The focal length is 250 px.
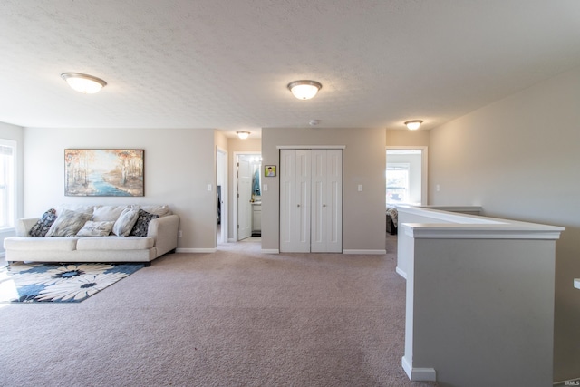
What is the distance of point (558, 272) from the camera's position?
2352mm

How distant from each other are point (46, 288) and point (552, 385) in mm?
4840

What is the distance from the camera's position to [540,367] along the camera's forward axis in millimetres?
1625

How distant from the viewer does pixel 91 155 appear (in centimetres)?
455

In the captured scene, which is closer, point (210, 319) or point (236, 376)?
point (236, 376)

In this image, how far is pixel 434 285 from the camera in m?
1.59

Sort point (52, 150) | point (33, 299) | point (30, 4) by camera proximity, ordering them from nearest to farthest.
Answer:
point (30, 4) < point (33, 299) < point (52, 150)

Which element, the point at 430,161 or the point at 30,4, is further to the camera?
the point at 430,161

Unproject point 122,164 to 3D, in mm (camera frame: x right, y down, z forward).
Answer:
(-3113, -540, 4574)

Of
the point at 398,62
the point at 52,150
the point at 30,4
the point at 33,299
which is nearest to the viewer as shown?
the point at 30,4

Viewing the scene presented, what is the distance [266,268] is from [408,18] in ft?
10.8

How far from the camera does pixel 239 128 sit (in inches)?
180

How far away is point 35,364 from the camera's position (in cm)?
170

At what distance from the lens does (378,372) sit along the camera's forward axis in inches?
64.9

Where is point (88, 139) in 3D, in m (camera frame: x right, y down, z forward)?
(-3.76, -1.01, 4.59)

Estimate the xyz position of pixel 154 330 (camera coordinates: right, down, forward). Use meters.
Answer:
(-1.16, 1.17, 2.11)

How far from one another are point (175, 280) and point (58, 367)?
1.56m

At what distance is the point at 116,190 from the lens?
4578 mm

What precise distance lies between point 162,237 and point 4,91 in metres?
2.57

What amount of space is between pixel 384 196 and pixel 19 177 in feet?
22.0

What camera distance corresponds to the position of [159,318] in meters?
2.29

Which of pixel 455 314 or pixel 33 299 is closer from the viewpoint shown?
pixel 455 314

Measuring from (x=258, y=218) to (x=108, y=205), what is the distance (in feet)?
10.5
